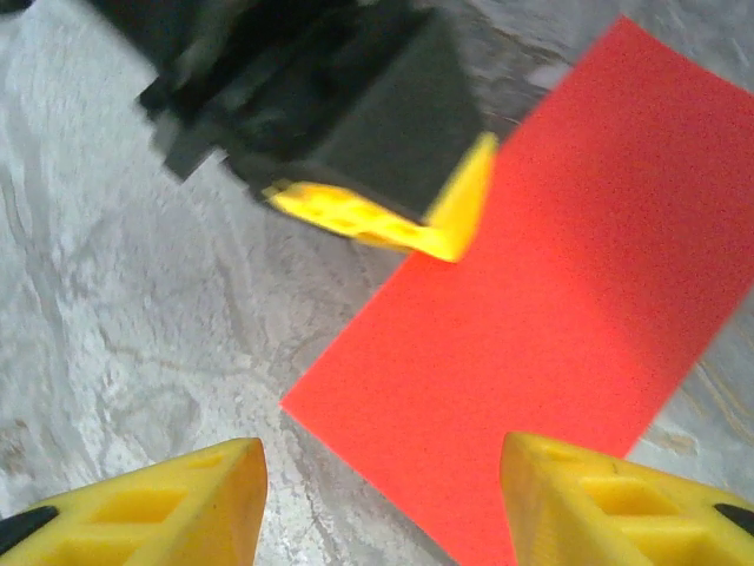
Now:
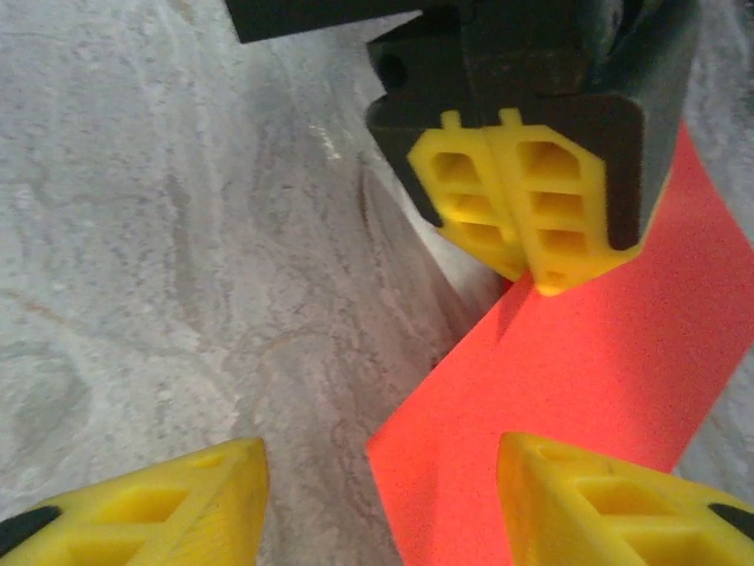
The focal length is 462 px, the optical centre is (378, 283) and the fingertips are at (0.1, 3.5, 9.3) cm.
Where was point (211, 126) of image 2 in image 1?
[234, 216]
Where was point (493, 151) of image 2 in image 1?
[306, 197]
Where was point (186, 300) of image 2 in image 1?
[239, 336]
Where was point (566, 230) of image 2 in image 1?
[395, 223]
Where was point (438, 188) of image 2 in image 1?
[321, 219]
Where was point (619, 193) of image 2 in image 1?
[377, 199]
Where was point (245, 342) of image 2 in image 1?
[279, 354]
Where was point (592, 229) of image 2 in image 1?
[398, 221]
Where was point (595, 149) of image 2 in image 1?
[329, 183]
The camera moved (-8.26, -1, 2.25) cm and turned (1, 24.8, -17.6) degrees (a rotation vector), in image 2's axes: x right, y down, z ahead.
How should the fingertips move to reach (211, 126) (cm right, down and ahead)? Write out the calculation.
Match in image 1: (234, 216)
Lens distortion: small
Corrected for the turn = (234, 216) rotated by (-1, -24.8, 17.6) degrees = (4, 120)
Shift in x = 4 - 211 = -207 px
Pixels from centre = 4 - 378 = -374 px
Depth = (focal length * move right - pixels from centre * move ahead) / shift = (462 * (-8.26) - (-374) * 2.25) / (-207) = (-3816.12 - (-841.5)) / (-207) = -2974.62 / (-207) = 14.4 cm
Right of the camera = (x - centre x) * depth / focal length = (211 - 378) * 14.4 / 462 = -5.2 cm
Down from the camera = (y - centre y) * depth / focal length = (126 - 283) * 14.4 / 462 = -4.9 cm
Offset = (right, down, depth) - fingertips = (-5.2, -4.9, 14.4) - (0.1, 3.5, 9.3) = (-5.3, -8.4, 5.1) cm
Is that point where the fingertips would close? no
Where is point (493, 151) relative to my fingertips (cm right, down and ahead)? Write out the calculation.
Match in image 1: (306, 197)
Lens distortion: small
Corrected for the turn = (306, 197) rotated by (-1, -24.8, 17.6) degrees = (111, 137)
Shift in x = 111 - 493 = -382 px
Pixels from centre = 111 - 378 = -267 px
Depth = (focal length * move right - pixels from centre * move ahead) / shift = (462 * (-8.26) - (-267) * 2.25) / (-382) = (-3816.12 - (-600.75)) / (-382) = -3215.37 / (-382) = 8.4 cm
Right of the camera = (x - centre x) * depth / focal length = (493 - 378) * 8.4 / 462 = 2.1 cm
Down from the camera = (y - centre y) * depth / focal length = (151 - 283) * 8.4 / 462 = -2.4 cm
Offset = (right, down, depth) - fingertips = (2.1, -2.4, 8.4) - (0.1, 3.5, 9.3) = (2.0, -5.9, -0.9) cm
Is that point where the fingertips would close? no
